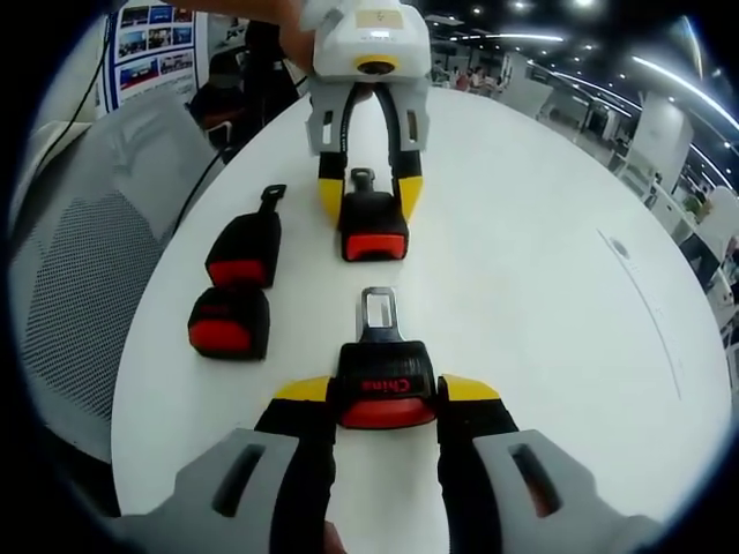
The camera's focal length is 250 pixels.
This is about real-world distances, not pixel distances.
Euclidean point (231,193)–point (576,263) ... 453 mm
Euclidean distance point (550,274) to point (345,317) ... 213 mm
point (569,354) depth value ... 154 mm
range offset point (452,206) behind point (550,274) ... 56 mm
point (234,111) distance from lens ... 1140 mm
